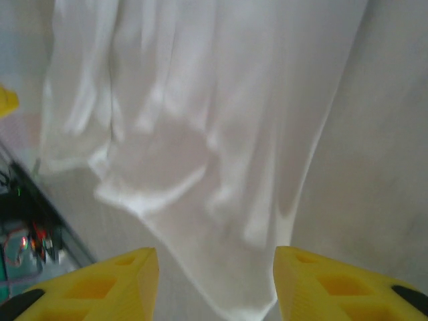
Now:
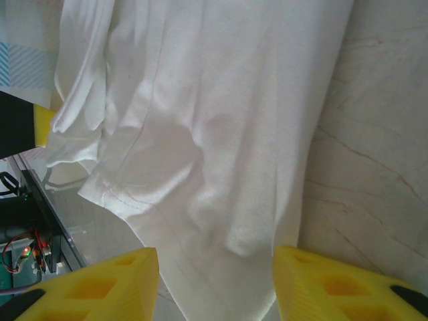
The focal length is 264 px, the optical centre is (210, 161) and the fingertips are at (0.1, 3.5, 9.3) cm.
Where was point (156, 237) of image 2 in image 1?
[174, 231]
